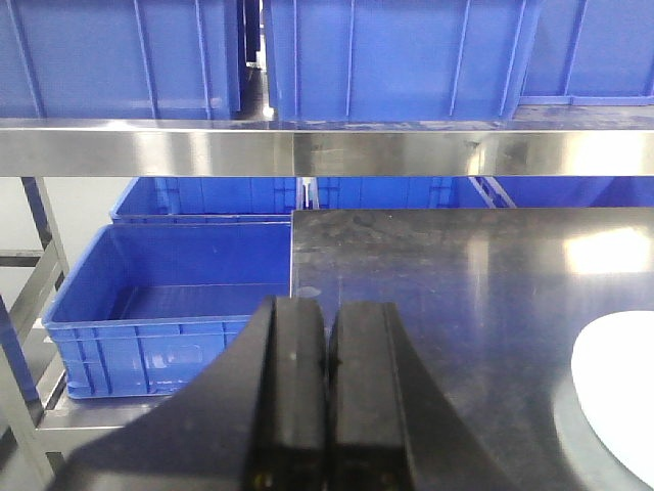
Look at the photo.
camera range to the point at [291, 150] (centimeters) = 59.7
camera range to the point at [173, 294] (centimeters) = 117.4
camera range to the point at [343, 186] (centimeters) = 129.0
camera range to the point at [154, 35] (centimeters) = 57.7
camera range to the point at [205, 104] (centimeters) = 62.0
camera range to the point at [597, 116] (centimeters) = 66.7
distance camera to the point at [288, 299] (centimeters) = 11.4
